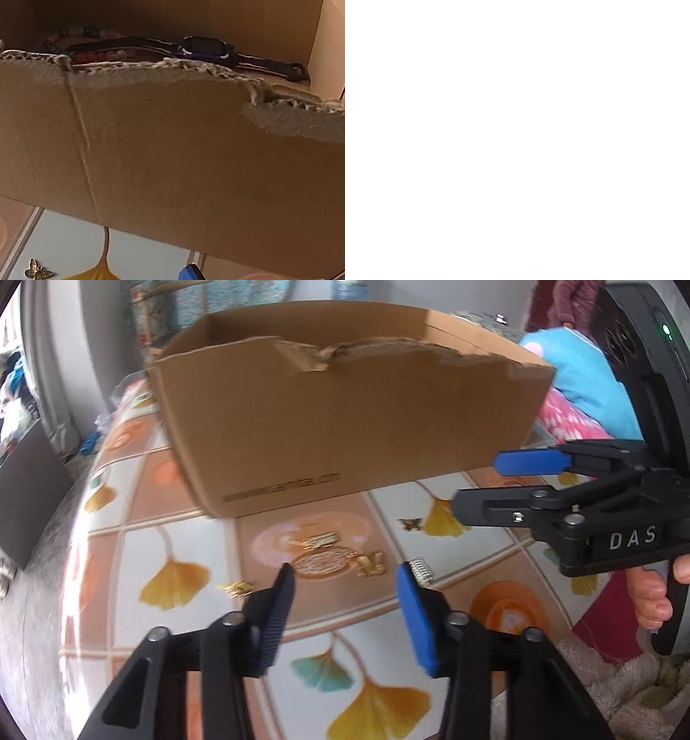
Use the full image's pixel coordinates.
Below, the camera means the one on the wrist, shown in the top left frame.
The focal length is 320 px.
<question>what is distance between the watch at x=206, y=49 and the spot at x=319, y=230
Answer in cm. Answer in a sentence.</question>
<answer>The estimated distance from the spot at x=319, y=230 to the watch at x=206, y=49 is 19.7 cm.</answer>
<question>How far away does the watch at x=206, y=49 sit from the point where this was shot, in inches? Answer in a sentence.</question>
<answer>The watch at x=206, y=49 has a depth from the camera of 10.9 in.</answer>
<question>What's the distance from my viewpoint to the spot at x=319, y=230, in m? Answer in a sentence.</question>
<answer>The camera sees the spot at x=319, y=230 at a depth of 0.120 m.</answer>
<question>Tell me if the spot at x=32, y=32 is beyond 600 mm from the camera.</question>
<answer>nope</answer>
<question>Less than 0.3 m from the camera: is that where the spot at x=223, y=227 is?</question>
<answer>yep</answer>
